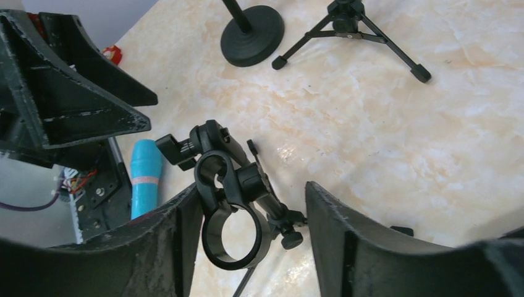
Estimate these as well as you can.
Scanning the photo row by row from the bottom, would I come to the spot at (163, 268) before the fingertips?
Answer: Yes.
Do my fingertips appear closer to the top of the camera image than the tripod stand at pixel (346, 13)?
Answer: No.
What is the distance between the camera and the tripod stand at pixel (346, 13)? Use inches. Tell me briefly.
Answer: Looks like 11.9 inches.
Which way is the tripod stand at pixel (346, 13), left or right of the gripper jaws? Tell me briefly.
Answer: Confirmed: right.
